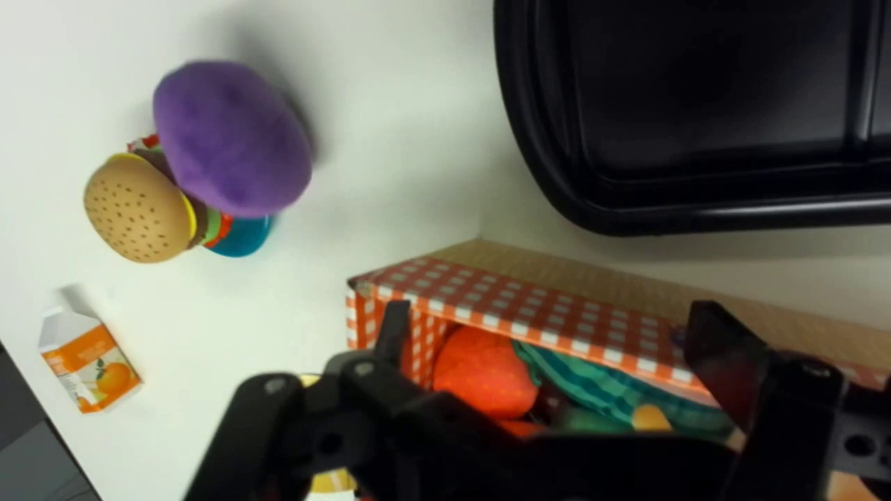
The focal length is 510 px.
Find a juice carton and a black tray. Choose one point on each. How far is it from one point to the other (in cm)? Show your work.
Juice carton: at (91, 362), depth ≈ 47.0 cm
Black tray: at (717, 97), depth ≈ 21.5 cm
Difference in the image plane ≈ 47.1 cm
Depth difference = 47.0 - 21.5 = 25.5 cm
Total distance = sqrt(difference in the image plane^2 + depth difference^2) = sqrt(47.1^2 + 25.5^2) = 53.6 cm
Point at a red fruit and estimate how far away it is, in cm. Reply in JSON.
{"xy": [484, 371], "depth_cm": 25.5}
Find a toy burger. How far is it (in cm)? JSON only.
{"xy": [138, 209], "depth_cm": 29.2}
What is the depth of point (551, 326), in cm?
18.3
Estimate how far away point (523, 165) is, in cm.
26.3
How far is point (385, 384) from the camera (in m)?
0.11
